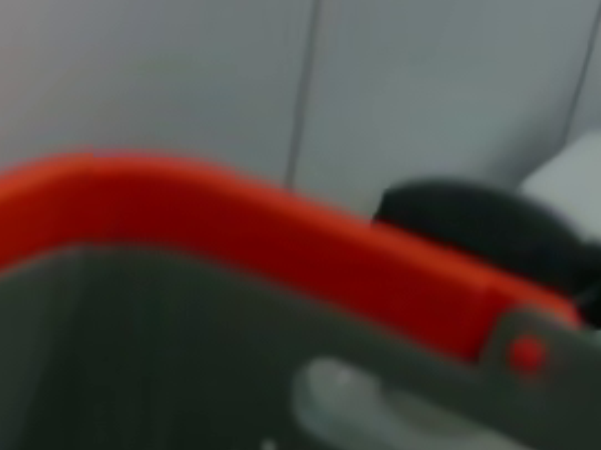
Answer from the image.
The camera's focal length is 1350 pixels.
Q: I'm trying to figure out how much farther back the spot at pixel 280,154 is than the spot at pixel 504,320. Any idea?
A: Approximately 7.7 in
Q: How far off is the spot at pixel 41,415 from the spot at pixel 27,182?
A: Approximately 3.0 in
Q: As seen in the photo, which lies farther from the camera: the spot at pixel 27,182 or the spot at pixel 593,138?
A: The spot at pixel 593,138
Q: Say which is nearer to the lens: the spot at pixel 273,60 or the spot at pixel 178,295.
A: The spot at pixel 178,295
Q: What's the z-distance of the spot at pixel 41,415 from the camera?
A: Approximately 14.7 in
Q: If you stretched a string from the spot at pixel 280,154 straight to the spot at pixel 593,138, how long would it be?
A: Approximately 14.6 in
